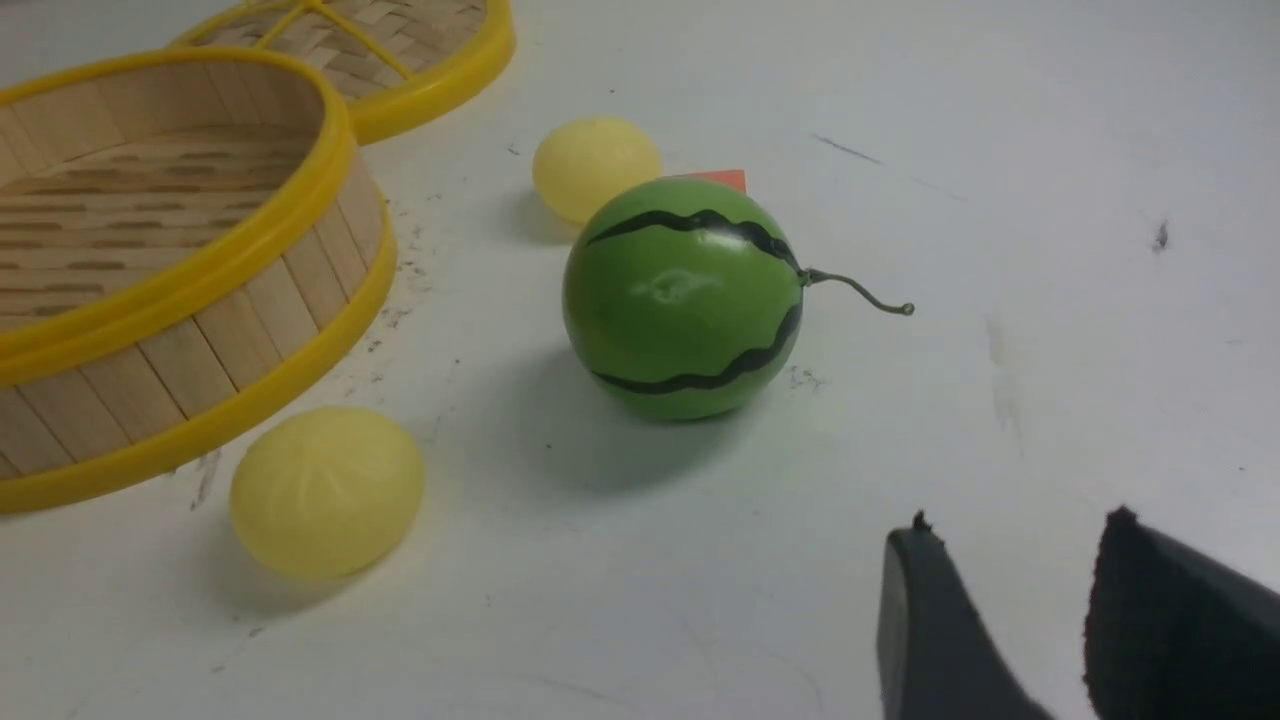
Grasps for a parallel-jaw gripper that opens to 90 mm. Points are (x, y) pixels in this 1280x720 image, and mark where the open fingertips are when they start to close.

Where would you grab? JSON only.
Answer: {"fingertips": [[543, 329], [811, 257]]}

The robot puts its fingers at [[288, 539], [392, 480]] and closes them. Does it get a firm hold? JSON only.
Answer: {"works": false, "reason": "too_narrow"}

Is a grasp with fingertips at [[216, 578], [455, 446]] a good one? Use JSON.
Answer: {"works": true}

